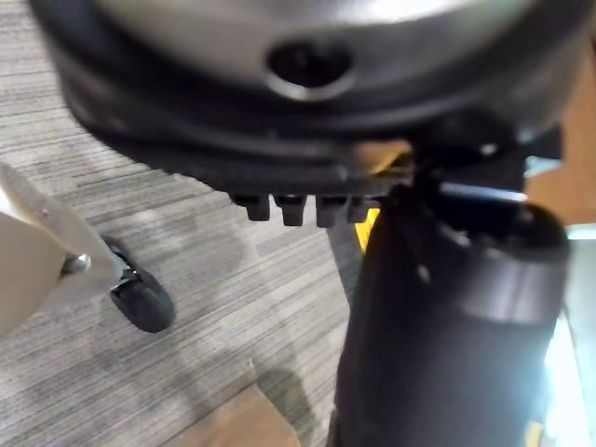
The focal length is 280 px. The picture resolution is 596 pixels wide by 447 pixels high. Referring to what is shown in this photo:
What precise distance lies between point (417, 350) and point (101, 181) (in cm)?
61.4

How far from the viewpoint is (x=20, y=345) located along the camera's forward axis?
44.7cm

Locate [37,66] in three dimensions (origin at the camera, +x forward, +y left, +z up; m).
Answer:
(0.453, 0.463, 0.289)

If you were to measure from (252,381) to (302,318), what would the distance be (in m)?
0.183

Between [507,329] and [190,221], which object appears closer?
[507,329]

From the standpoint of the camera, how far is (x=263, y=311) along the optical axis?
66.3cm

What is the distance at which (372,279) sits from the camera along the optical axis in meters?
0.058

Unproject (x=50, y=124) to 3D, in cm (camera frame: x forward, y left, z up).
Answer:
(46.5, 44.5, 19.3)

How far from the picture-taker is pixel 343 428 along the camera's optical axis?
0.203 ft

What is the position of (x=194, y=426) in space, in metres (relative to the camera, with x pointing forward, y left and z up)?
(0.514, 0.218, -0.352)

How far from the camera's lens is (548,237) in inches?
1.84

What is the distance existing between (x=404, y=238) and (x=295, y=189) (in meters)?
0.037

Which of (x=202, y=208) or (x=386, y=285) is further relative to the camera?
(x=202, y=208)

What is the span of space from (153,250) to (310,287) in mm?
377

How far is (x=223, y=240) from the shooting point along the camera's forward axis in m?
0.609

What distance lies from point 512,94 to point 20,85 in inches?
27.19

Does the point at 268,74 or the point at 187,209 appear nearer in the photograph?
the point at 268,74

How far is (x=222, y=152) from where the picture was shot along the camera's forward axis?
56 mm

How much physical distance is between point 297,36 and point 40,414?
2.339 ft

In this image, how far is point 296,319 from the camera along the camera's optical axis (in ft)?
2.337

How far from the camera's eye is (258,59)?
0.044 m
